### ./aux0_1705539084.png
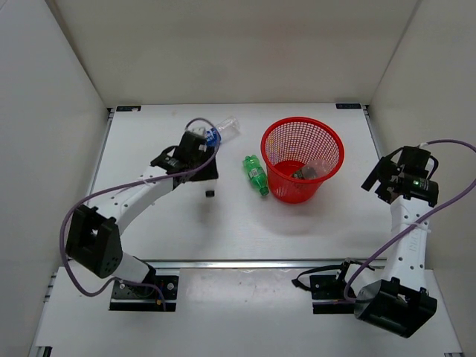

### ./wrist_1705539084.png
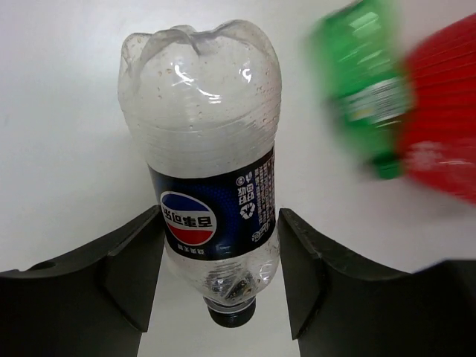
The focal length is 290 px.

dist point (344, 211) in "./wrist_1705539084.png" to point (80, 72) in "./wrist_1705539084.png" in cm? 28.5cm
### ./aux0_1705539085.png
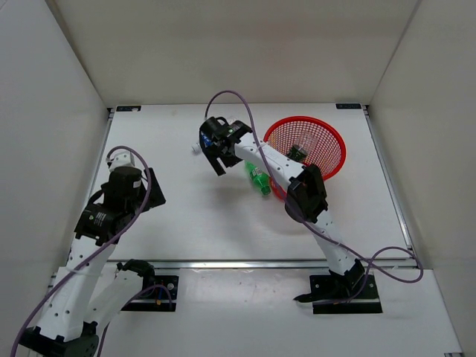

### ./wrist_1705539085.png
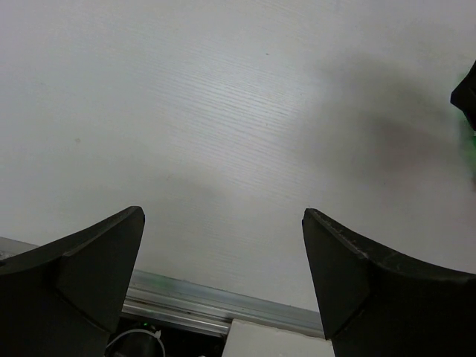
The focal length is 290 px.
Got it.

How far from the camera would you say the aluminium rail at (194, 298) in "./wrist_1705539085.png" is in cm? 35.5cm
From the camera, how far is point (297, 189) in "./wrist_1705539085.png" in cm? 36.2cm
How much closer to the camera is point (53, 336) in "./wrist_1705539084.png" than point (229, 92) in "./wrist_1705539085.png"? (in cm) 29.7cm
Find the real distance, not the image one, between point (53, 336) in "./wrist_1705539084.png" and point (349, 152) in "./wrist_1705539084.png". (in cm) 30.3cm
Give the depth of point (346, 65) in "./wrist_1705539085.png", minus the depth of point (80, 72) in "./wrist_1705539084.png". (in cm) 13.1cm
